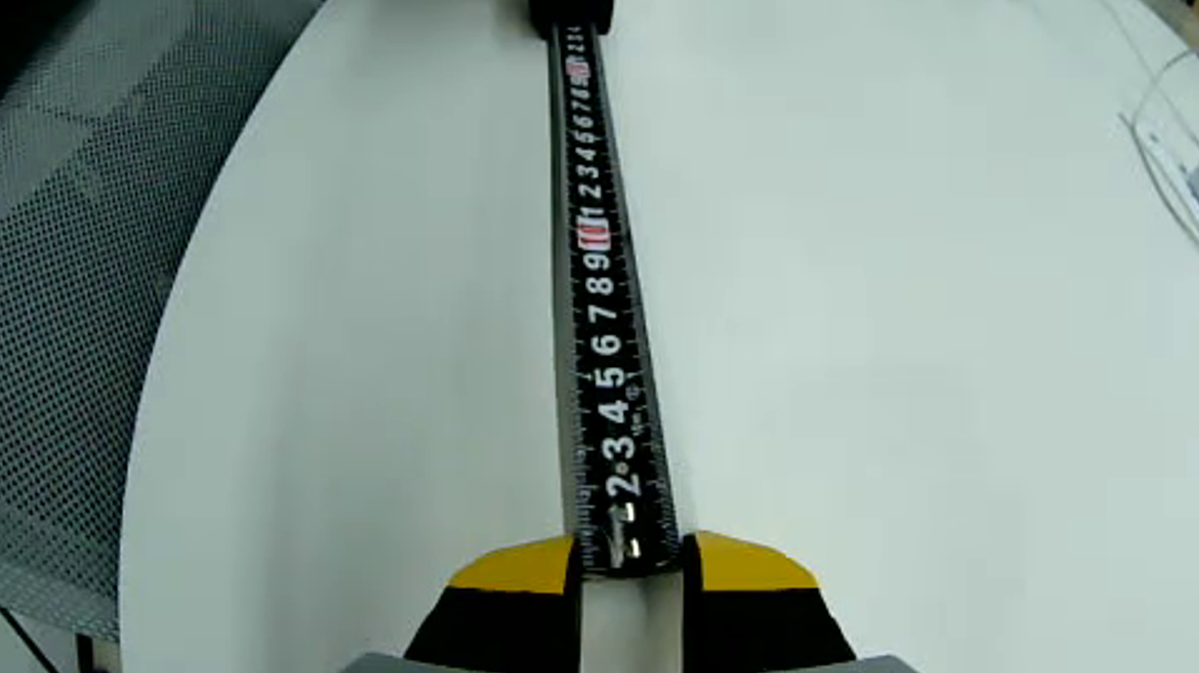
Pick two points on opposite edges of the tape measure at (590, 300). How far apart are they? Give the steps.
True size ≈ 2.5 cm
Endpoints: (556, 306), (638, 293)
Apparent size = √((638 − 556)² + (306 − 293)²) = 83 px
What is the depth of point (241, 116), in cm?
26.1
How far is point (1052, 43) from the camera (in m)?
0.298
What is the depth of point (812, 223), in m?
0.187
